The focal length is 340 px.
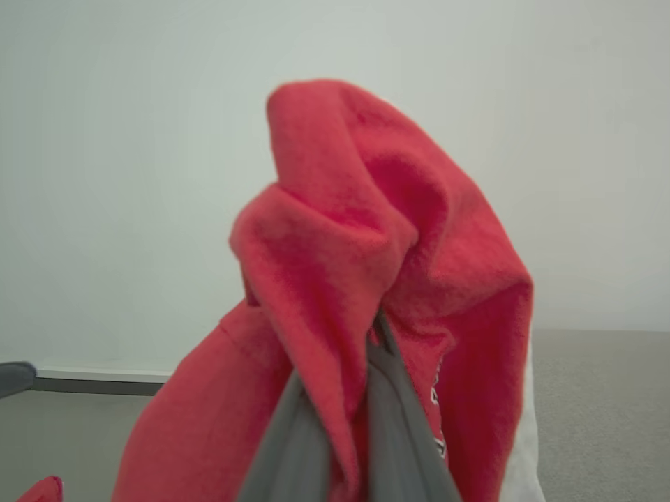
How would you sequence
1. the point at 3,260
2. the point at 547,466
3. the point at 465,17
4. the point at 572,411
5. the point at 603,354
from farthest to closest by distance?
the point at 3,260 > the point at 465,17 > the point at 603,354 > the point at 572,411 > the point at 547,466

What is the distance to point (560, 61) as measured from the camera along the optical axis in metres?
0.64

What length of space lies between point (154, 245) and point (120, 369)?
326 millimetres

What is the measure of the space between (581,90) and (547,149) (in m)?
0.13

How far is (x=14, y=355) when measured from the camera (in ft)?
2.47

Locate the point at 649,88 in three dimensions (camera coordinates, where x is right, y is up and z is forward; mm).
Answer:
(643, 336, 657)

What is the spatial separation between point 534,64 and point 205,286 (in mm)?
800

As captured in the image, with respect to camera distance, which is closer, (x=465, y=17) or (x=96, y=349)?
(x=465, y=17)

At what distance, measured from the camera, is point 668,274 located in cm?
77.0

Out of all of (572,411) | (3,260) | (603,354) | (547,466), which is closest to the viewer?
(547,466)

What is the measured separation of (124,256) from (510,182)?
819 millimetres

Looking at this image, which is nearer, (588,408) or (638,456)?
(638,456)

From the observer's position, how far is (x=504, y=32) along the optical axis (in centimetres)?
63.1

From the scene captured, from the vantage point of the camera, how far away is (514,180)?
702mm

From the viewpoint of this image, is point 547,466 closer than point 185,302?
Yes

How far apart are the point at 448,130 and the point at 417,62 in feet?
0.44

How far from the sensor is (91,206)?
0.69 metres

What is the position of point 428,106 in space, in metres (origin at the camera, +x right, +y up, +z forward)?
(0.179, 0.278, 0.663)

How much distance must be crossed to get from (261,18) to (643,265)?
0.99 metres

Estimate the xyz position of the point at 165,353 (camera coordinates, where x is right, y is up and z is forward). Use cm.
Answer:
(-39.1, -23.6, 78.6)

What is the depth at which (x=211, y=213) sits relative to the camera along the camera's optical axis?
0.70 meters

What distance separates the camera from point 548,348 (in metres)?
0.45

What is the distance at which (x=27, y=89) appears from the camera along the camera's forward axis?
25.12 inches
